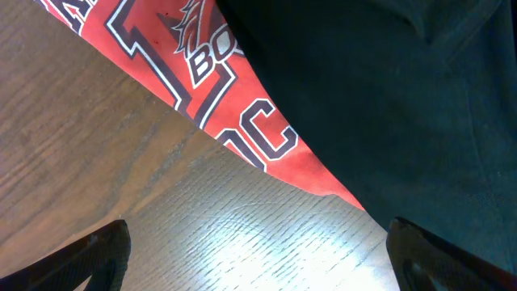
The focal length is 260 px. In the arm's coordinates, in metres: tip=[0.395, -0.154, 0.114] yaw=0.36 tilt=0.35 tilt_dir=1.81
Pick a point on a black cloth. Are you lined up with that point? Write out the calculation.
Black cloth: at (386, 73)
Going straight down, the gripper lands at: (250, 174)
Error right in the picture ~ 0.103 m
Error up in the picture ~ 0.080 m
Picture right, in the arm's axes = (cos(yaw), sin(yaw)) = (cos(0.36), sin(0.36)) = (0.936, 0.352)
Picture up, in the arm's axes = (-sin(yaw), cos(yaw)) = (-0.352, 0.936)
Move = error right * picture right + error up * picture up = 0.103 * (0.936, 0.352) + 0.080 * (-0.352, 0.936) = (0.068, 0.111) m
Goal = tip + move = (0.395, -0.154) + (0.068, 0.111) = (0.463, -0.043) m
Distance to move = sqrt(0.068**2 + 0.111**2) = 0.130 m
Lined up (within 0.02 m)? 0.130 >= 0.02, so no
